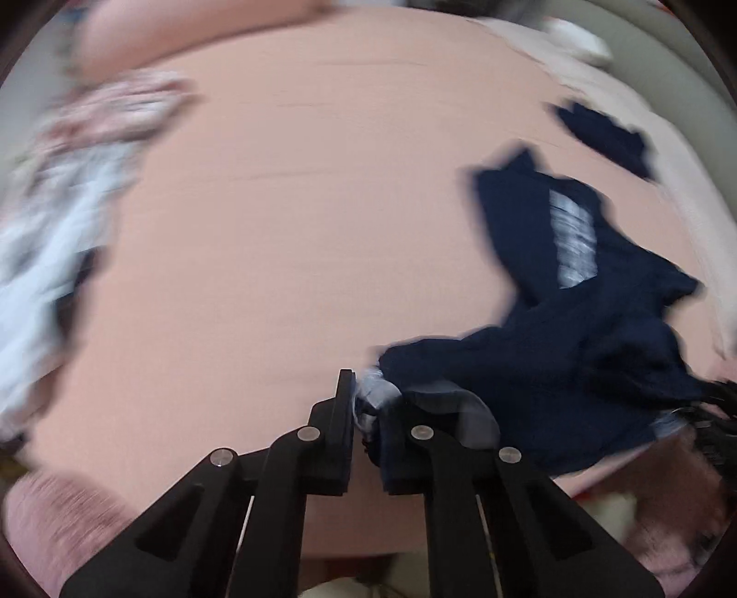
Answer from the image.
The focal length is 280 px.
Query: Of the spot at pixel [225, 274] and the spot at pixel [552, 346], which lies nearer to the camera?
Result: spot at pixel [552, 346]
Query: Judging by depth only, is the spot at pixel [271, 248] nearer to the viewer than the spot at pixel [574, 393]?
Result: no
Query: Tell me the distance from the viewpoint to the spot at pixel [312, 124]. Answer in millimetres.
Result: 253
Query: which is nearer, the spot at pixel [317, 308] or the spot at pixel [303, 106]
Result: spot at pixel [317, 308]
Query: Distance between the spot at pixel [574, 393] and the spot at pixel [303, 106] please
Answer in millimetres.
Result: 372
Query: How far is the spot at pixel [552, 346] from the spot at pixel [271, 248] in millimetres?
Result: 189
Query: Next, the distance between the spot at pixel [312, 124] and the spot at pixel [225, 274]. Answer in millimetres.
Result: 191
